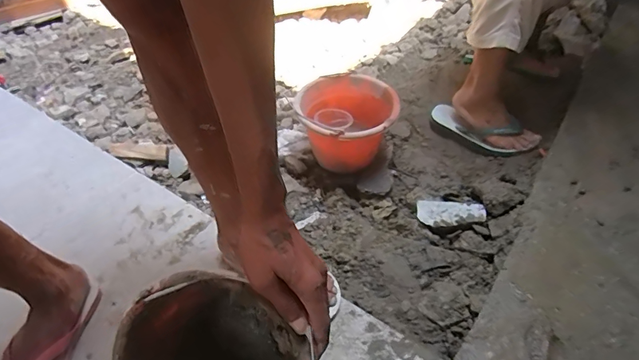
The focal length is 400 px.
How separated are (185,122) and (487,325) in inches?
20.99

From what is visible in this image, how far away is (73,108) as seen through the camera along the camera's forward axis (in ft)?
4.020

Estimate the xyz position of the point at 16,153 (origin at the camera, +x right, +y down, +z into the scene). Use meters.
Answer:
(-0.800, -0.070, 1.044)

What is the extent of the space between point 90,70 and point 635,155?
1.639 metres

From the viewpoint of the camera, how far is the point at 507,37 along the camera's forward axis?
0.830 metres

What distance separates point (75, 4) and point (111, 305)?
1833mm

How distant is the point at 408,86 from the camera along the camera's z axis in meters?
1.172

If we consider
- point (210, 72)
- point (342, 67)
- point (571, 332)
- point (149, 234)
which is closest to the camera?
point (210, 72)

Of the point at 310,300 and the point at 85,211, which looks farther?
the point at 85,211

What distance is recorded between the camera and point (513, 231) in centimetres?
76.9

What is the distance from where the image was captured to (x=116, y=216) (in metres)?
0.844

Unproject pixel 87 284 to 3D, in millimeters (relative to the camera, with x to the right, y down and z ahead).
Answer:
(-406, 182, 693)

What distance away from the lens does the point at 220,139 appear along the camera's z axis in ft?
1.756

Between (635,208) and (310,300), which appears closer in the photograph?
(310,300)

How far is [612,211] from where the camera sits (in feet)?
2.552

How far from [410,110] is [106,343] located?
0.850 m

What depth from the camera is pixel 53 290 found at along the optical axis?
0.594 meters

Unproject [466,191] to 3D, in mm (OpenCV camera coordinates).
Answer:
(336, 27, 901)

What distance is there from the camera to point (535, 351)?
0.558 meters

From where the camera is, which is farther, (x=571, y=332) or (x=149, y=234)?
(x=149, y=234)

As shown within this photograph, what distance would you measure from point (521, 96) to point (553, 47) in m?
0.299

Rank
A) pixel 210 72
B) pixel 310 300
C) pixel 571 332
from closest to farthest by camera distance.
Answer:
pixel 210 72 → pixel 310 300 → pixel 571 332

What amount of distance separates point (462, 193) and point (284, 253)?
0.651 meters
